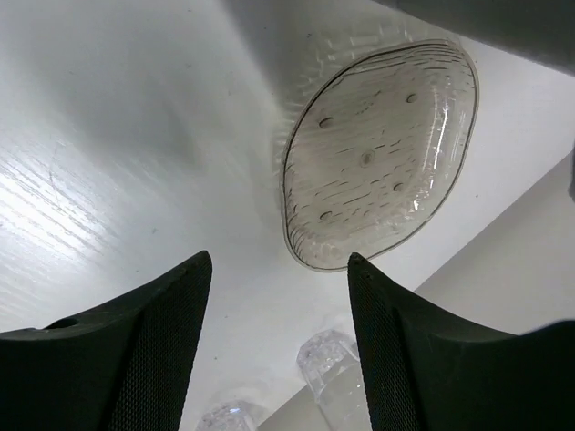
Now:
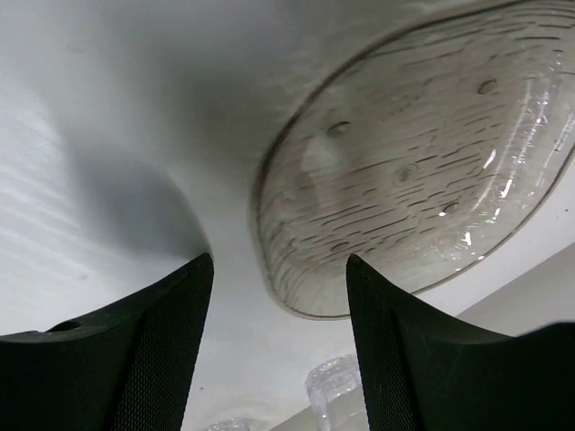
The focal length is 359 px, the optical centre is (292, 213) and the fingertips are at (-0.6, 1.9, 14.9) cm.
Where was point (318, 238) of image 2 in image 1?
[312, 206]
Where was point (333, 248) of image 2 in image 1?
[322, 216]
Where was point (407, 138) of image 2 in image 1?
[367, 131]
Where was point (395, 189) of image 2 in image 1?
[361, 169]
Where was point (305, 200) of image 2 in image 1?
[304, 174]
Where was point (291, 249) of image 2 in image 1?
[294, 214]
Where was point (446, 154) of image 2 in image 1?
[391, 144]
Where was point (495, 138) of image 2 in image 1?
[421, 134]
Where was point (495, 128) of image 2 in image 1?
[420, 127]
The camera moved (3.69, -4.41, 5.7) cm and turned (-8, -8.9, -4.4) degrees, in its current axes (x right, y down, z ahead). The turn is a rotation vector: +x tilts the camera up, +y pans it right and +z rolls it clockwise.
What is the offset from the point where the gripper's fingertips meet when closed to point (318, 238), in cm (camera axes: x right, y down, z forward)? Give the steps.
Match in image 1: (312, 206)
Lens distortion: small
Corrected for the turn = (312, 206) rotated by (8, 8.9, 4.4) degrees = (372, 158)
Parallax in y = 158 - 238 = -80 px
Pixels from centre = 158 - 213 = -55 px
Depth = (focal length * move down - pixels from centre * move ahead) / parallax = (359 * (-4.41) - (-55) * 5.7) / (-80) = (-1583.19 - (-313.5)) / (-80) = -1269.69 / (-80) = 15.9 cm
Right of the camera = (x - centre x) * depth / focal length = (318 - 292) * 15.9 / 359 = 1.2 cm
Down from the camera = (y - centre y) * depth / focal length = (238 - 213) * 15.9 / 359 = 1.1 cm
Offset = (right, down, depth) - fingertips = (1.2, 1.1, 15.9) - (-0.6, 1.9, 14.9) = (1.8, -0.8, 1.0) cm
Between the fingers? maybe
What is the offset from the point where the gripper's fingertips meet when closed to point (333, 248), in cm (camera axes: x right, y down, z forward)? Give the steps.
Match in image 1: (322, 216)
Lens distortion: small
Corrected for the turn = (322, 216) rotated by (8, 8.9, 4.4) degrees = (382, 170)
Parallax in y = 170 - 248 = -78 px
Pixels from centre = 170 - 213 = -43 px
Depth = (focal length * move down - pixels from centre * move ahead) / parallax = (359 * (-4.41) - (-43) * 5.7) / (-78) = (-1583.19 - (-245.1)) / (-78) = -1338.09 / (-78) = 17.2 cm
Right of the camera = (x - centre x) * depth / focal length = (333 - 292) * 17.2 / 359 = 2.0 cm
Down from the camera = (y - centre y) * depth / focal length = (248 - 213) * 17.2 / 359 = 1.7 cm
Offset = (right, down, depth) - fingertips = (2.0, 1.7, 17.2) - (-0.6, 1.9, 14.9) = (2.6, -0.2, 2.3) cm
Between the fingers? no
